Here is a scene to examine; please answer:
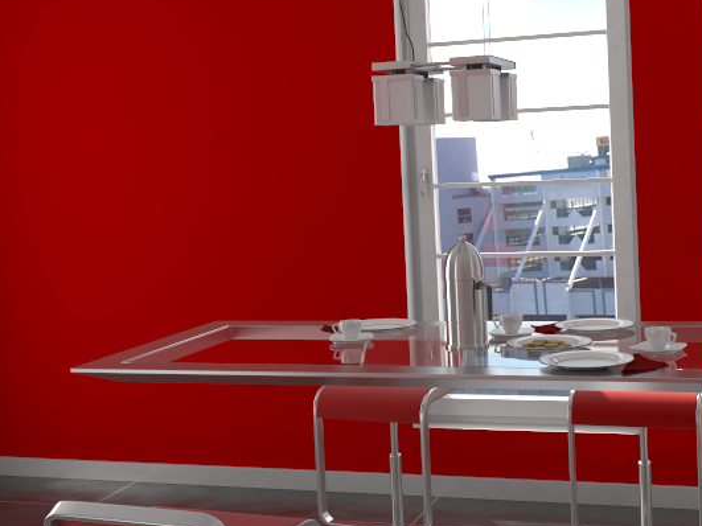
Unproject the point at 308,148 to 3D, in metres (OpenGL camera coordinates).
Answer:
(-0.19, 0.51, -5.21)

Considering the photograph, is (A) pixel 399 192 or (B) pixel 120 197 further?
(B) pixel 120 197

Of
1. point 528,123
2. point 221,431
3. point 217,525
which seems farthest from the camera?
point 221,431

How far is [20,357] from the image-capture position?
5853 mm

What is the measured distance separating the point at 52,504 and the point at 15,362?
2.71 feet

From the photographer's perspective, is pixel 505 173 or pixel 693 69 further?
pixel 505 173

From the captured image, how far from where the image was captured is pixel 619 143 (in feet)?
15.9

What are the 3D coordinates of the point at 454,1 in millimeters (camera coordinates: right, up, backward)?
(448, 1135, -5038)

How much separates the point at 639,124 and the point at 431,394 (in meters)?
1.63

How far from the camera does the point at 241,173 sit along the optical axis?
17.5ft

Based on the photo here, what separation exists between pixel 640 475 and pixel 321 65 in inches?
92.6

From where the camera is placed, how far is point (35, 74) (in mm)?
5665

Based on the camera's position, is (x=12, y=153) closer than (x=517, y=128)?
No

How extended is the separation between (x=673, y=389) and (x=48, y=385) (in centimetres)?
395

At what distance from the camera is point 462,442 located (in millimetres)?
5103

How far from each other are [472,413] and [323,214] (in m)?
1.10

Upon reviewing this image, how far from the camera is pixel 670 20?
4.61m

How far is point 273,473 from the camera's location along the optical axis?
5416 mm

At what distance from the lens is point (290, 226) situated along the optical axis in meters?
5.28

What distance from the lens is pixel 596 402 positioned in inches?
141

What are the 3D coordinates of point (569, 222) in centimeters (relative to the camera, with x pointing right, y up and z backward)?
(93, 17, -497)

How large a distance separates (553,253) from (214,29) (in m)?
1.83

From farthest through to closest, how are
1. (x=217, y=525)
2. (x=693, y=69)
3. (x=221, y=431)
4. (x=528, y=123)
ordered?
(x=221, y=431)
(x=528, y=123)
(x=693, y=69)
(x=217, y=525)
